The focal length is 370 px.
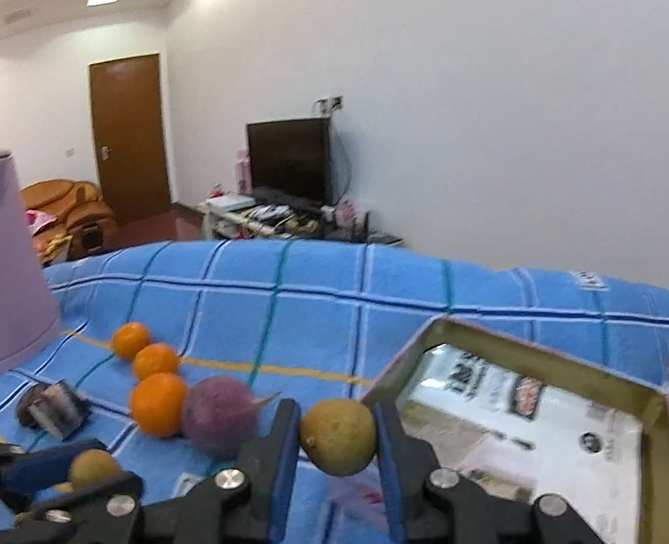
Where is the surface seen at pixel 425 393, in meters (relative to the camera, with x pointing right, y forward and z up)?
(0.067, 0.249, -0.087)

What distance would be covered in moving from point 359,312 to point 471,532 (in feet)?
0.841

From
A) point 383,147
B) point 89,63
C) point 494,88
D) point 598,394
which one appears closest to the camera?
point 598,394

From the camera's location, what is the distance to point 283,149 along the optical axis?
192.8 cm

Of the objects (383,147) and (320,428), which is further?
(383,147)

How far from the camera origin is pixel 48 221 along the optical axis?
2614 millimetres

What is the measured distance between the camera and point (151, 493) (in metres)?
0.166

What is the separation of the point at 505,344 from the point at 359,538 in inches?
6.61

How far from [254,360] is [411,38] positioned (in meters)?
1.512

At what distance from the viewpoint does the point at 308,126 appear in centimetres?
171.9

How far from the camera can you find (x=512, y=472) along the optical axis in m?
0.178

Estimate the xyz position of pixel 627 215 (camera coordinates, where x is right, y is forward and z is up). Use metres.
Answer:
(0.910, 0.851, 0.214)

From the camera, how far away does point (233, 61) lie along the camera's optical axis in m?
2.409

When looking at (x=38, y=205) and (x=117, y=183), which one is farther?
(x=117, y=183)

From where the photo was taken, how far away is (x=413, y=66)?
1327 millimetres

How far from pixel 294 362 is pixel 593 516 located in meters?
0.247

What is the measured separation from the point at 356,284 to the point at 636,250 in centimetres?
107.0

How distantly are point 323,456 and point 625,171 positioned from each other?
3.987 ft

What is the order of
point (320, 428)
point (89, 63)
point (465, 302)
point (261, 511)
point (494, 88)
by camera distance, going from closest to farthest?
point (261, 511) → point (320, 428) → point (465, 302) → point (494, 88) → point (89, 63)

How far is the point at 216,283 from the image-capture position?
1.117 feet

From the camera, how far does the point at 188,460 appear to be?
193 millimetres

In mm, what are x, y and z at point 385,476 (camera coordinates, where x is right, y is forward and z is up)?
(14, 85, -54)

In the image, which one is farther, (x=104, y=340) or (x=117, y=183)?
(x=117, y=183)
